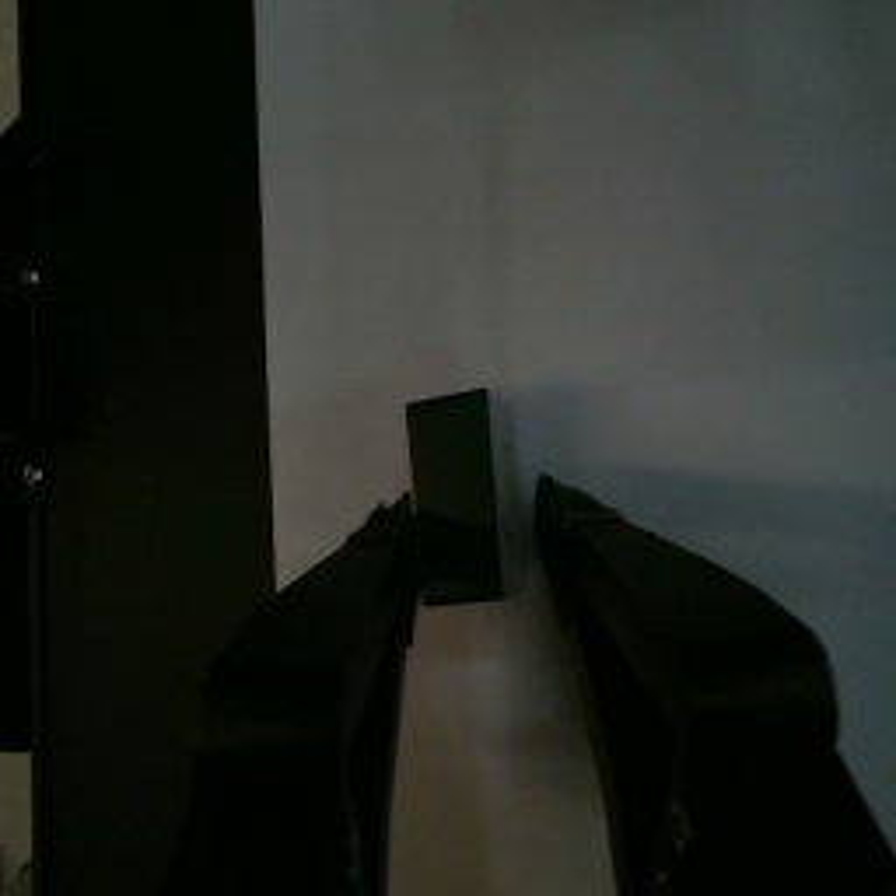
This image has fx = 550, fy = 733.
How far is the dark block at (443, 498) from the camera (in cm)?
12.4
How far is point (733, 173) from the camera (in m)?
0.141
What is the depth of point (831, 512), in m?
0.134
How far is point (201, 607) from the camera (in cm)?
18.1
